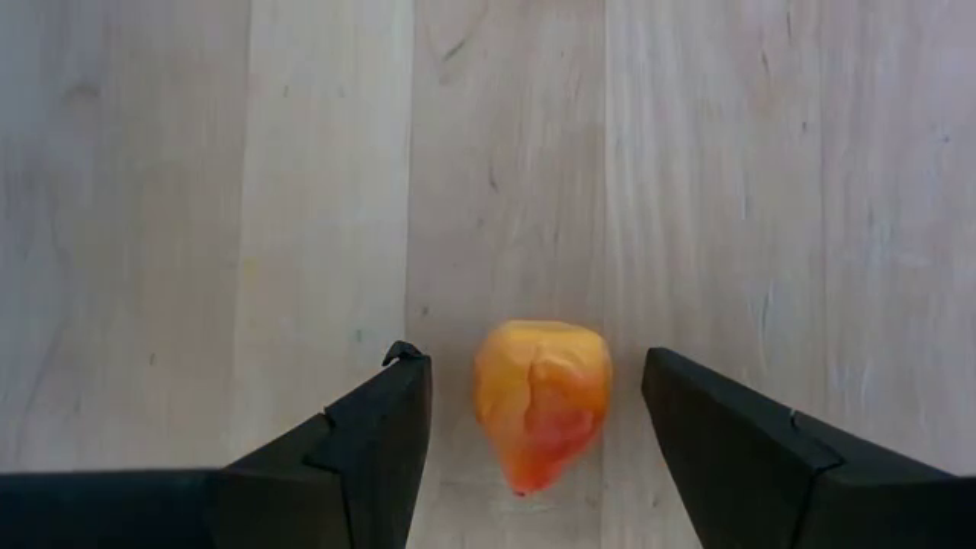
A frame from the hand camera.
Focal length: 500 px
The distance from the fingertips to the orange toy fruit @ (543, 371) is 0.9 in.
